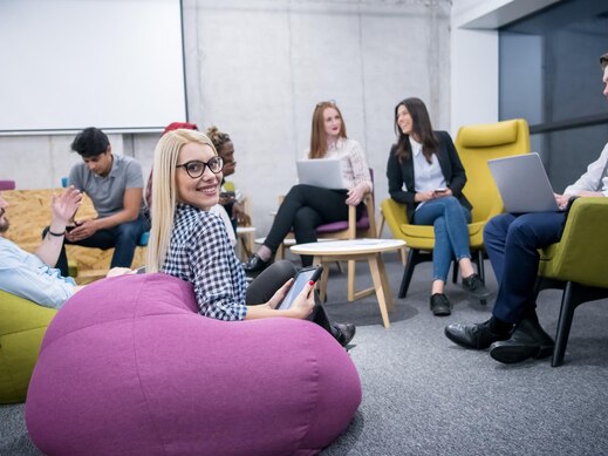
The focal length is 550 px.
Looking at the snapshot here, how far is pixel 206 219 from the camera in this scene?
1412mm

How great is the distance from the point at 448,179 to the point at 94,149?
6.86 feet

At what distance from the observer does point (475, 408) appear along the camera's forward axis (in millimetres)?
1606

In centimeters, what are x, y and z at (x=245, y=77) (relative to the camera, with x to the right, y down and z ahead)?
(-57, -145, 532)

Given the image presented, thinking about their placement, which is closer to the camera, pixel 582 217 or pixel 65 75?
pixel 582 217

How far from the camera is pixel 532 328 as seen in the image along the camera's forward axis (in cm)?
200

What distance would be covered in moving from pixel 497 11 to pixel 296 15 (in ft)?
6.27

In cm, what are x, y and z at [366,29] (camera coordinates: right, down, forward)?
(64, -203, 560)

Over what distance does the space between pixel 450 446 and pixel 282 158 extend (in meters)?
4.31

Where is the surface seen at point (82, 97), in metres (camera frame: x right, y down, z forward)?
(-1.94, -1.14, 4.87)

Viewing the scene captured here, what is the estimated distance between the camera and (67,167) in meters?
4.89

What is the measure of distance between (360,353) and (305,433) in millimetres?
985

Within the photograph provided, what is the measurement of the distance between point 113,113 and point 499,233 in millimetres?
3784

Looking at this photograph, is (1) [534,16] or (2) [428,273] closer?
(2) [428,273]

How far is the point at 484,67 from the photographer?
18.7 ft

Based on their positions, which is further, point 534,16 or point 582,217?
point 534,16

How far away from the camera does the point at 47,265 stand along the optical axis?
2.19m

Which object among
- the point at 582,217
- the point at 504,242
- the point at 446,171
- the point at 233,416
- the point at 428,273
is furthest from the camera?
the point at 428,273

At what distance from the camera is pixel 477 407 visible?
1615 millimetres

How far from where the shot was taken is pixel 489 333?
212 cm

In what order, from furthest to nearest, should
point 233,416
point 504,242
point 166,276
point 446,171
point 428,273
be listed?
point 428,273, point 446,171, point 504,242, point 166,276, point 233,416

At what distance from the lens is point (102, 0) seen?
4874 millimetres

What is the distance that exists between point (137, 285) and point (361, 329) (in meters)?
1.42
